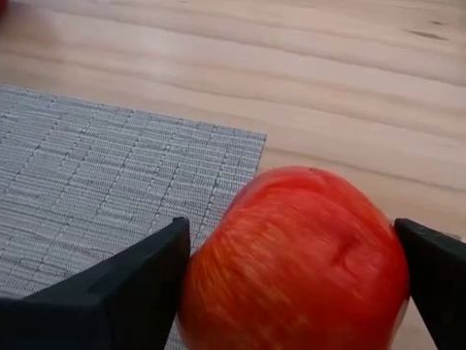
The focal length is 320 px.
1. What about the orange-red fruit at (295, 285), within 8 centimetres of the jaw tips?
yep
